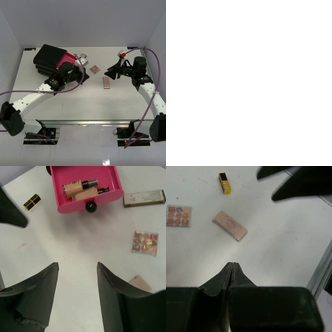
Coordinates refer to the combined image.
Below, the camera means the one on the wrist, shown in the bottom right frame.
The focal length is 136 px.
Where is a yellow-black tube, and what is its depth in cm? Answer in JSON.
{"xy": [224, 183], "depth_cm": 44.6}
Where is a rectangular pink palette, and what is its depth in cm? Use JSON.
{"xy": [229, 230], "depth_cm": 40.8}
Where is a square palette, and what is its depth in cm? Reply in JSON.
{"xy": [178, 215], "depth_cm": 40.2}
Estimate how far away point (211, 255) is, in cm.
38.6
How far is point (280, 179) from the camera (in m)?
0.523
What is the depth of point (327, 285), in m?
0.412
